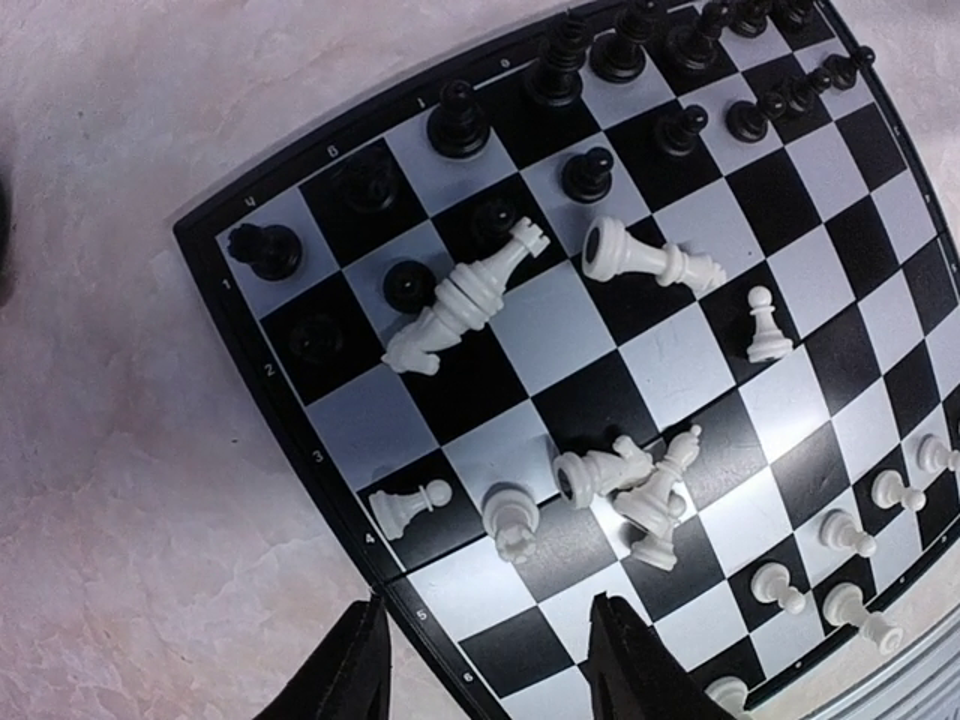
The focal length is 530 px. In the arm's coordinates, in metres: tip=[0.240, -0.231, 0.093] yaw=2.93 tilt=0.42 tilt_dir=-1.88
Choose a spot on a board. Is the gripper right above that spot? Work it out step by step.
Board: pixel (821, 213)
Spot straight below the gripper: (477, 512)
Offset right in the image ≈ 0.128 m
Offset up in the image ≈ 0.099 m
Image right, in the arm's axes = (cos(yaw), sin(yaw)) = (cos(2.93), sin(2.93)) = (-0.978, 0.210)
Image up, in the arm's axes = (-sin(yaw), cos(yaw)) = (-0.210, -0.978)
Move = offset right × image right + offset up × image up = 0.128 × (-0.978, 0.210) + 0.099 × (-0.210, -0.978) = (-0.146, -0.070) m
Target = tip + move = (0.240, -0.231) + (-0.146, -0.070) = (0.094, -0.301) m
Distance to move = √((-0.146)² + (-0.070)²) = 0.162 m
Lined up (within 0.02 m)? 0.162 ≥ 0.02, so no
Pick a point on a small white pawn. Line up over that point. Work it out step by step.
Small white pawn: pixel (888, 494)
Spot straight below the gripper: (477, 512)
Offset right in the image ≈ 0.162 m
Offset up in the image ≈ -0.007 m (measured parallel to the ground, though from here the point appears above the landing spot)
Image right, in the arm's axes = (cos(yaw), sin(yaw)) = (cos(2.93), sin(2.93)) = (-0.978, 0.210)
Image up, in the arm's axes = (-sin(yaw), cos(yaw)) = (-0.210, -0.978)
Move = offset right × image right + offset up × image up = 0.162 × (-0.978, 0.210) + (-0.007) × (-0.210, -0.978) = (-0.157, 0.041) m
Target = tip + move = (0.240, -0.231) + (-0.157, 0.041) = (0.083, -0.190) m
Distance to move = √((-0.157)² + 0.041²) = 0.162 m
Lined up before the move (within 0.02 m)? 0.162 ≥ 0.02, so no
